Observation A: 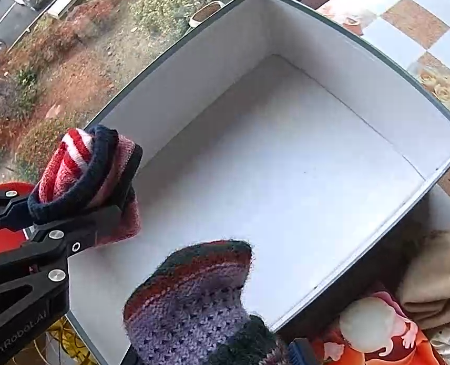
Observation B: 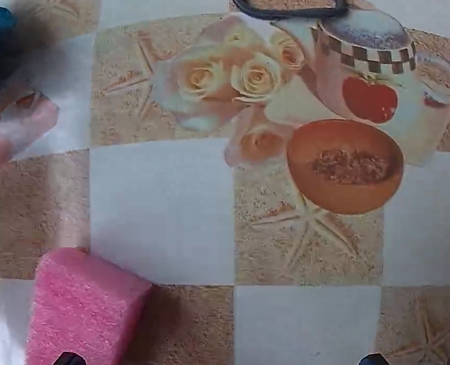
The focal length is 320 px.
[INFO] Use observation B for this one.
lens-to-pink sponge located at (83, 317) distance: 111 millimetres
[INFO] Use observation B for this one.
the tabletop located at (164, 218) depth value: 136 millimetres
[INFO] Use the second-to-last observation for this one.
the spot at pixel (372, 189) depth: 260 millimetres
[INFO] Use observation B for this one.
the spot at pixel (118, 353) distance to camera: 110 millimetres
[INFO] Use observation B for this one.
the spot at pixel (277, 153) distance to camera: 134 millimetres
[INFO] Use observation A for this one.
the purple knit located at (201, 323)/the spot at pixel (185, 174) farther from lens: the spot at pixel (185, 174)
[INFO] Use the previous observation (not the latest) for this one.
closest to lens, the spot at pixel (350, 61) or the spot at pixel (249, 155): the spot at pixel (350, 61)
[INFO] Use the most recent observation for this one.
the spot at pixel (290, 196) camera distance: 133 millimetres
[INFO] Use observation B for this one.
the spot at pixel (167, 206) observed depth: 136 millimetres
